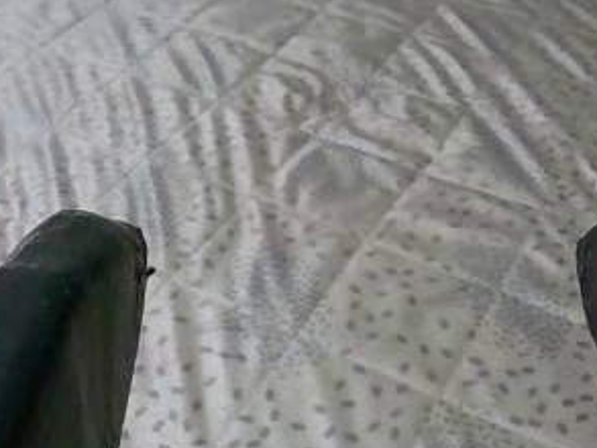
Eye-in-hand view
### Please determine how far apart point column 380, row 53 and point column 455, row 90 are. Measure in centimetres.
8.4 centimetres

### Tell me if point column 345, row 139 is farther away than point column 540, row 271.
yes

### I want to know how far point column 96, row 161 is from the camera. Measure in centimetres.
64.4 centimetres

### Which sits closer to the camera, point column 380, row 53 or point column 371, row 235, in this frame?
point column 371, row 235

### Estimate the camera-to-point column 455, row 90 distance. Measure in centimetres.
72.5 centimetres

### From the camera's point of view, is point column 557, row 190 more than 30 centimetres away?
yes

